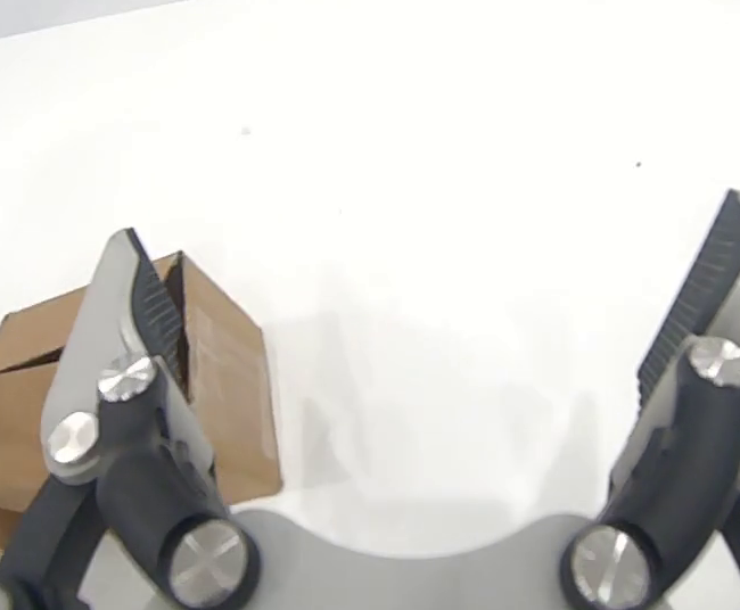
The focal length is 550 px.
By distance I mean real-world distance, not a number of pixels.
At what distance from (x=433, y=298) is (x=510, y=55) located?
189mm

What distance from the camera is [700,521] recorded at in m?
0.066

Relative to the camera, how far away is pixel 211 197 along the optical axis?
0.347 meters

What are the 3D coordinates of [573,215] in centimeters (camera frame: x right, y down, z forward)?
(11.1, -4.6, 28.4)

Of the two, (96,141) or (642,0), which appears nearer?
(642,0)

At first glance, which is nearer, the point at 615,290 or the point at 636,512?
the point at 636,512

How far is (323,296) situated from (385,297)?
0.110ft

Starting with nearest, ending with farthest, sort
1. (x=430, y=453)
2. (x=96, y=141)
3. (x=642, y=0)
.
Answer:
(x=430, y=453)
(x=642, y=0)
(x=96, y=141)

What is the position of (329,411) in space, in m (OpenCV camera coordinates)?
(-0.016, 0.049, 0.268)

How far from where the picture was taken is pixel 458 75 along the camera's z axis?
349 mm

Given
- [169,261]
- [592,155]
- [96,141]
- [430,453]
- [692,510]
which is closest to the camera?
[692,510]

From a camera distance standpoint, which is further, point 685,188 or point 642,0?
point 642,0

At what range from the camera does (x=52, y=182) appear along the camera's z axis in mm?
390

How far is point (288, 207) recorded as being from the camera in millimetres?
329

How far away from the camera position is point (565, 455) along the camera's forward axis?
23.7 cm

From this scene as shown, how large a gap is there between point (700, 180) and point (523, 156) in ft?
0.308

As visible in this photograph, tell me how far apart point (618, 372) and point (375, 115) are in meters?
0.213

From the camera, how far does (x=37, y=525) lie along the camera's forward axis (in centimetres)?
8.4

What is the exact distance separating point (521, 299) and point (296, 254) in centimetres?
12.6

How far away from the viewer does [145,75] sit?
0.426 metres

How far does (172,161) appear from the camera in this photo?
37.1 cm

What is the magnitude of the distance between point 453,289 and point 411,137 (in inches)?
4.37

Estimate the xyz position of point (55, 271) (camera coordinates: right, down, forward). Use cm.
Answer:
(-19.3, -2.0, 34.9)
